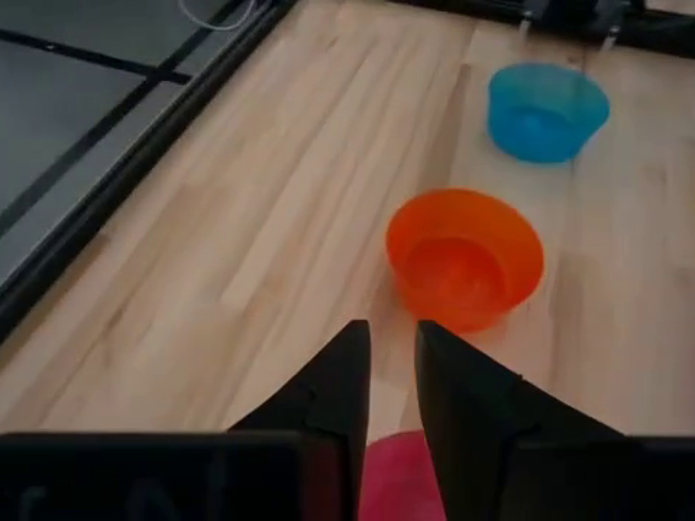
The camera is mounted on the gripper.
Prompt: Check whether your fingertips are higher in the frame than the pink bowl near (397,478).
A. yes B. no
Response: A

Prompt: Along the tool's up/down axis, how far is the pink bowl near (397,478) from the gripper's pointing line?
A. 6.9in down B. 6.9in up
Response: A

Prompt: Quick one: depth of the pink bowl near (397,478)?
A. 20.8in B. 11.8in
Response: B

